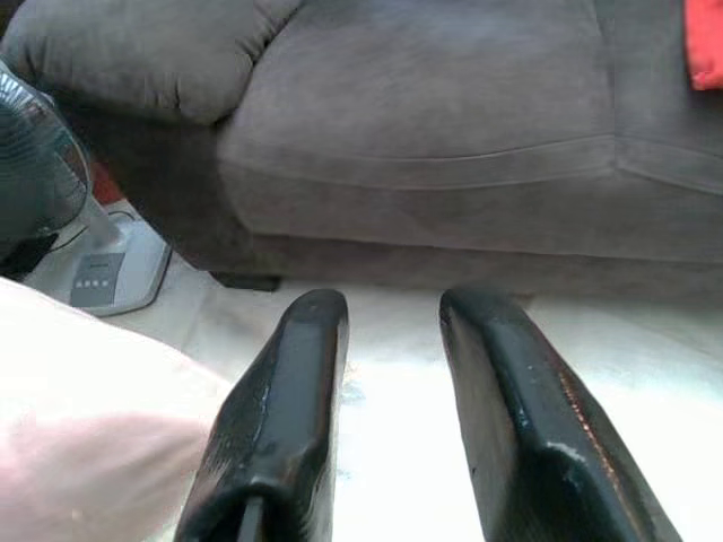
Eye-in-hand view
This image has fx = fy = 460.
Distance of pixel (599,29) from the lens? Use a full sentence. The camera sees pixel (599,29) at a depth of 0.619 m.
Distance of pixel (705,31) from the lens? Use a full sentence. The camera sees pixel (705,31) at a depth of 0.526 m.
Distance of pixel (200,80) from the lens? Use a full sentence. The camera sees pixel (200,80) at a depth of 0.555 m.
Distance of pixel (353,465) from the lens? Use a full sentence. The camera sees pixel (353,465) at a depth of 0.710 m.
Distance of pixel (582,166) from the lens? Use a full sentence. The camera sees pixel (582,166) at a depth of 0.541 m.
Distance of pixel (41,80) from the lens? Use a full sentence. The camera sees pixel (41,80) at a depth of 0.551 m.
